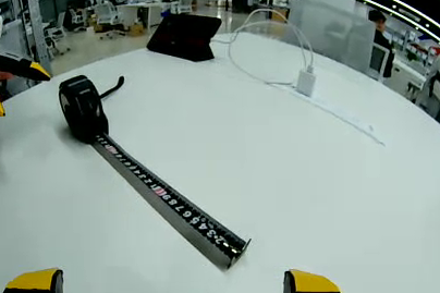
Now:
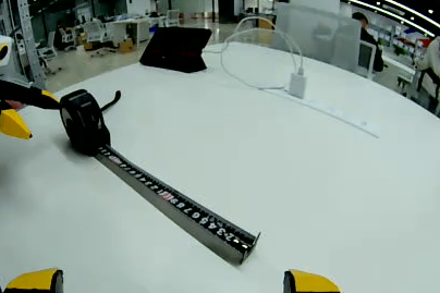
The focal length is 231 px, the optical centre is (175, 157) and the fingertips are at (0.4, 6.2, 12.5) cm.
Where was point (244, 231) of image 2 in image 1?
[234, 234]
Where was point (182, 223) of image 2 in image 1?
[173, 222]
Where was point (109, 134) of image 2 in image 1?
[107, 122]
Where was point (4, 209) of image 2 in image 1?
out of view
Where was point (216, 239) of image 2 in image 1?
[205, 241]
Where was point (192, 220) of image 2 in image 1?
[182, 219]
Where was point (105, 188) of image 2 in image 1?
[99, 179]
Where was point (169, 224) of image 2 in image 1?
[160, 222]
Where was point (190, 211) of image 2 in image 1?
[181, 209]
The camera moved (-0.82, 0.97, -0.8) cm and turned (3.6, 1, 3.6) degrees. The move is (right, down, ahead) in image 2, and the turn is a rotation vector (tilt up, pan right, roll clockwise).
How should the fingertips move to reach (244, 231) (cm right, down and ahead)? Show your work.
Match in image 1: (234, 234)
Lens distortion: small
With the camera's turn undone = (234, 234) rotated by (-3.6, -1, -3.6) degrees = (236, 246)
Disparity in y = 246 - 231 = 15 px
Pixels from centre = 246 - 157 = 89 px
Depth = (focal length · move down - pixels from centre · move ahead) / disparity = (231 · 0.97 - 89 · (-0.8)) / 15 = (224.07 - (-71.2)) / 15 = 295.27 / 15 = 19.7 cm
Right of the camera ≈ 6.3 cm
Down from the camera ≈ 6.8 cm
From the fingertips = (right, down, depth) - fingertips = (6.3, 6.8, 19.7) - (0.4, 6.2, 12.5) = (5.9, 0.6, 7.2) cm
Between the fingers? no
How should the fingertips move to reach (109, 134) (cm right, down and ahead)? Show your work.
Match in image 1: (107, 122)
Lens distortion: small
With the camera's turn undone = (107, 122) rotated by (-3.6, -1, -3.6) degrees = (101, 141)
Disparity in x = 101 - 109 = -8 px, too small to triangulate
Estimated depth ≈ 31.8 cm
Right of the camera ≈ -9.3 cm
Down from the camera ≈ -3.2 cm
From the fingertips = (right, down, depth) - fingertips = (-9.3, -3.2, 31.8) - (0.4, 6.2, 12.5) = (-9.7, -9.4, 19.3) cm
Between the fingers? no
